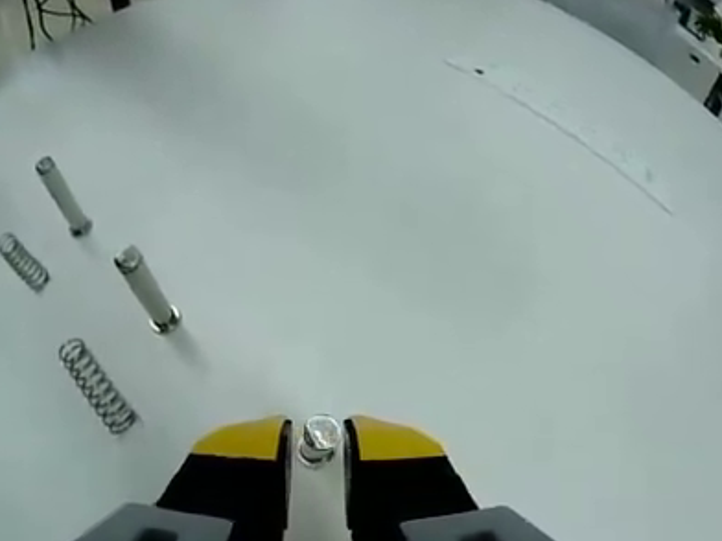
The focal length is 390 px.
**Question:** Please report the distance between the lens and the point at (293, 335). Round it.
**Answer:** About 19 cm from the camera.

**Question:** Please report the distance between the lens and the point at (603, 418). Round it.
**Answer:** About 18 cm from the camera.

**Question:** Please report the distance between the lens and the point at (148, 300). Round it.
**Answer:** About 16 cm from the camera.

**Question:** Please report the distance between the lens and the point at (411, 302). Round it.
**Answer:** About 21 cm from the camera.

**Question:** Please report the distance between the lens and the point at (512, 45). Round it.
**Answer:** About 47 cm from the camera.

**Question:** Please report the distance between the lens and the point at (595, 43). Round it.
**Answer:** About 62 cm from the camera.

